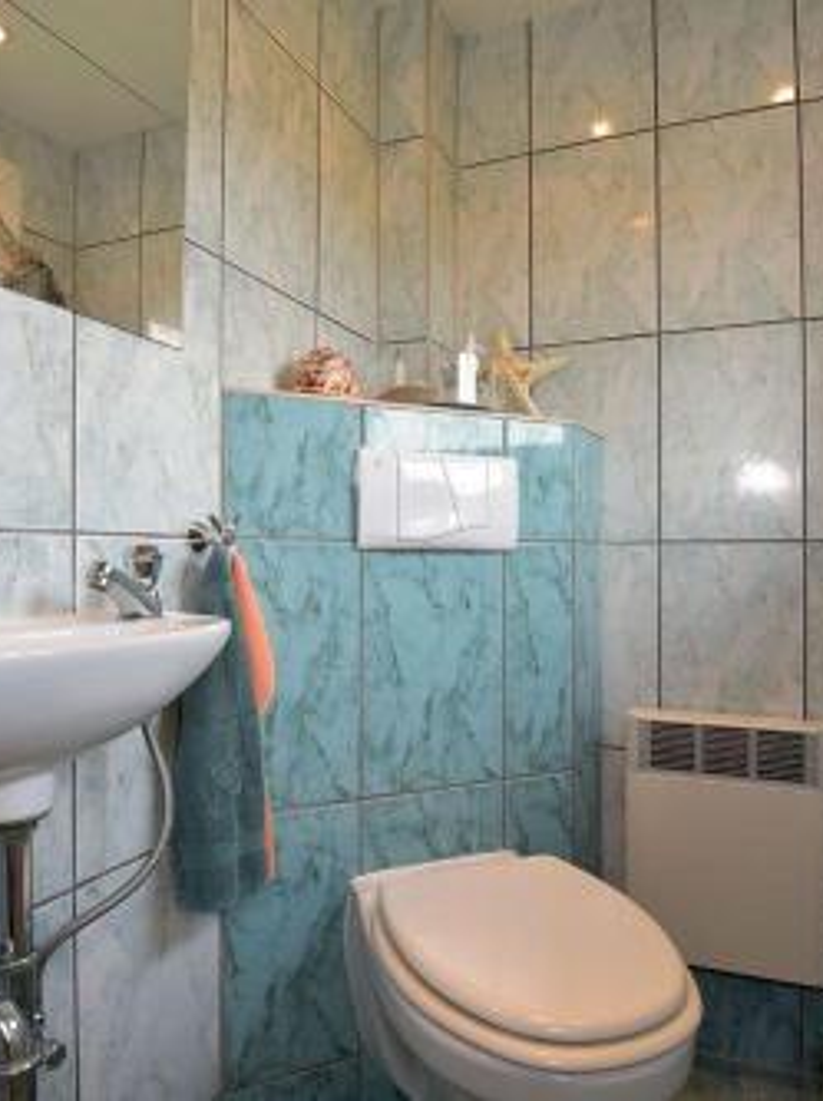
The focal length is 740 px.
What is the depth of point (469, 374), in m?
1.621
